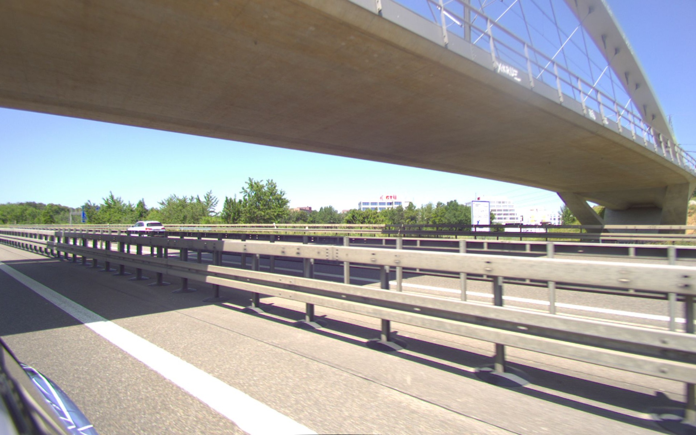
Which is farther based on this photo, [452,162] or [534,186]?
[534,186]

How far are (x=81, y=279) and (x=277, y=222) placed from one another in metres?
32.4

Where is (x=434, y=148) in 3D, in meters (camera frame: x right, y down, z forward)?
(4.89, -3.55, 19.33)

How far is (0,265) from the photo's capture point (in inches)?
527

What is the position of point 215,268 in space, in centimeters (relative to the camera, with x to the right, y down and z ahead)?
(-436, 174, 1239)

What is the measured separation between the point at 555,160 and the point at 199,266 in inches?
864

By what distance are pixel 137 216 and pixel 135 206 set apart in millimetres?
13302

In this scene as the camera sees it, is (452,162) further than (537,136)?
Yes

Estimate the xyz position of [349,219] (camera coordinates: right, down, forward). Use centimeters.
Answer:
(61, 30, 3238)

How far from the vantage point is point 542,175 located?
28949 mm

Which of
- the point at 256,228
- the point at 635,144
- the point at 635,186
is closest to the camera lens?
the point at 635,144

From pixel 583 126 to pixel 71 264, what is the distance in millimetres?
21023

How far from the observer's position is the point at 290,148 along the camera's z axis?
61.8 ft

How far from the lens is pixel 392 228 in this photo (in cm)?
3143

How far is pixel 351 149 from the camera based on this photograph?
1940 centimetres

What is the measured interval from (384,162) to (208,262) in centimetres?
1321

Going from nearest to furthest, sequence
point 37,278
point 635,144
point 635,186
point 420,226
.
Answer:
1. point 37,278
2. point 635,144
3. point 420,226
4. point 635,186

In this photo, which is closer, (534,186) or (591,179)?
(591,179)

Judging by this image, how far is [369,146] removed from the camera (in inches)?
743

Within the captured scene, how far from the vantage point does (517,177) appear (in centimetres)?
3031

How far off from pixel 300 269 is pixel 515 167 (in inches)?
785

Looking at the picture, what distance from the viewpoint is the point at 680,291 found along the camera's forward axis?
245 cm

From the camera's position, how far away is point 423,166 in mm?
24692
